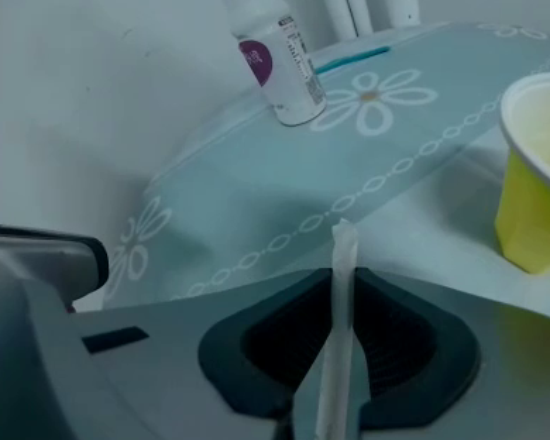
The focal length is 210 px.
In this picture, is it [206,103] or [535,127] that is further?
[206,103]

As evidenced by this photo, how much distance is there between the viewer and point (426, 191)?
0.374 ft

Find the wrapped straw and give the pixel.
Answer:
(333, 370)

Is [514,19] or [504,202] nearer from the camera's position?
[504,202]

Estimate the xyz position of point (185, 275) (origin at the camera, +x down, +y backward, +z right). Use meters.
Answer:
(0.050, -0.198, -0.080)

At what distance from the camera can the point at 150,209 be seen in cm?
32.7

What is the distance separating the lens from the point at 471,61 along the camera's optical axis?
0.14m

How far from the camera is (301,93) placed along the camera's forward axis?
0.21 m

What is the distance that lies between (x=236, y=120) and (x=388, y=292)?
0.36 metres

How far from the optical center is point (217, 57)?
21.15 inches

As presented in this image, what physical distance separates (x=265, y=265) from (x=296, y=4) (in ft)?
2.91

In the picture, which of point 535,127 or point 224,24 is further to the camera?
point 224,24

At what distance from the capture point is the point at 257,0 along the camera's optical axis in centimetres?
14.0

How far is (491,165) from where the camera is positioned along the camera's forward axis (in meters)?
0.09

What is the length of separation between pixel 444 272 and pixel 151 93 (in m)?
0.67

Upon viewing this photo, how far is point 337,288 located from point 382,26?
2.029 ft

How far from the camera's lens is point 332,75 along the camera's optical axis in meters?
0.29

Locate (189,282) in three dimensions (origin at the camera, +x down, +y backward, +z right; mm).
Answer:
(54, -191, -73)
